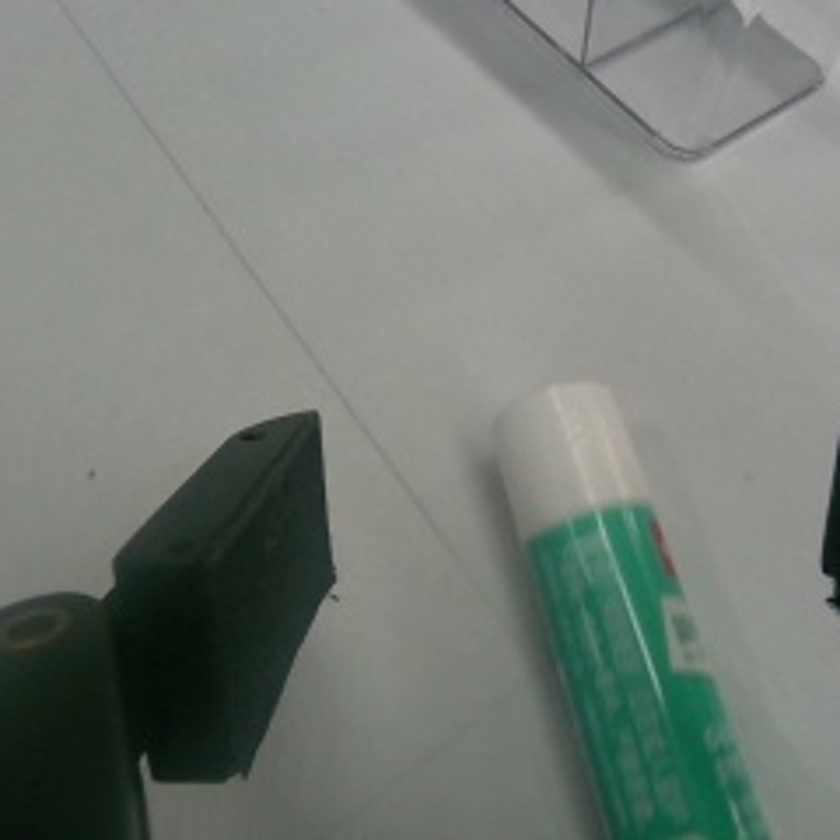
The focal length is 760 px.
[request] How wide is the white cap at [565, 449], for grasping purposes?
[reply] 23 millimeters
